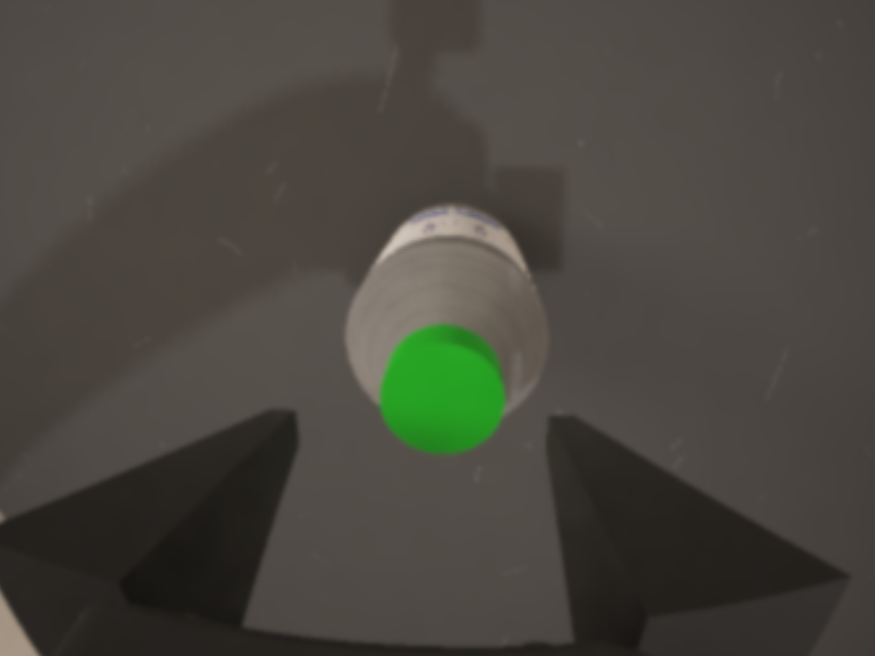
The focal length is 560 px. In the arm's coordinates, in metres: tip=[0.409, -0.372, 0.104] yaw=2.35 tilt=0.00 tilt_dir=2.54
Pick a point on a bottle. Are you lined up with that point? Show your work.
Bottle: at (447, 304)
Going straight down, the gripper lands at: (421, 421)
Error right in the image ~ 0.006 m
Error up in the image ~ 0.024 m
Image right, in the arm's axes = (cos(yaw), sin(yaw)) = (cos(2.35), sin(2.35)) = (-0.703, 0.711)
Image up, in the arm's axes = (-sin(yaw), cos(yaw)) = (-0.711, -0.703)
Move = error right * image right + error up * image up = 0.006 * (-0.703, 0.711) + 0.024 * (-0.711, -0.703) = (-0.021, -0.013) m
Goal = tip + move = (0.409, -0.372) + (-0.021, -0.013) = (0.388, -0.385) m
Distance to move = sqrt((-0.021)**2 + (-0.013)**2) = 0.025 m
Lined up (within 0.02 m)? 0.025 >= 0.02, so no
